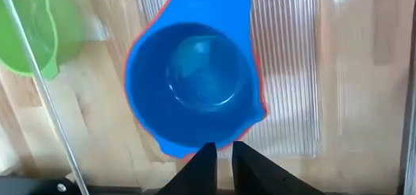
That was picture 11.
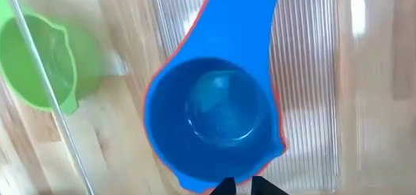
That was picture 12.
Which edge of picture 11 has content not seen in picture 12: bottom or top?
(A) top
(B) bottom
B
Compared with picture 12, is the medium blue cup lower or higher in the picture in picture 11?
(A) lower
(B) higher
B
